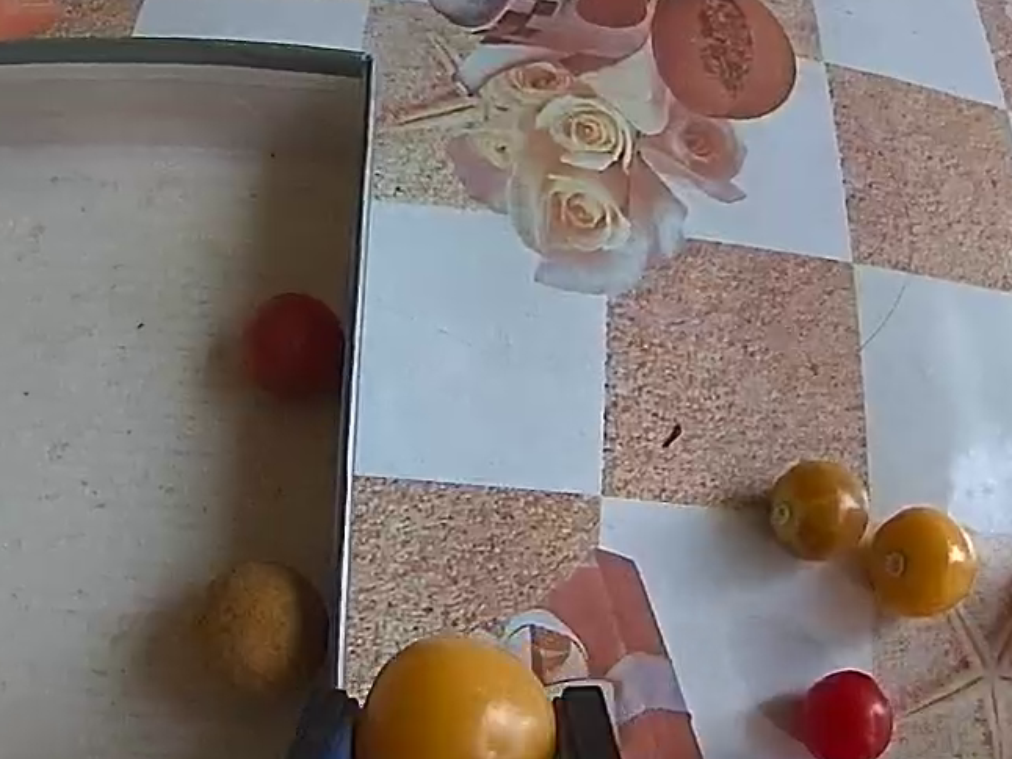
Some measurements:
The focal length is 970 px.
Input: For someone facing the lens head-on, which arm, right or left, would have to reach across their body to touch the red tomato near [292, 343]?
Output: left
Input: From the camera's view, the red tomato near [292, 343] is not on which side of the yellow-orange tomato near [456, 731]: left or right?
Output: right
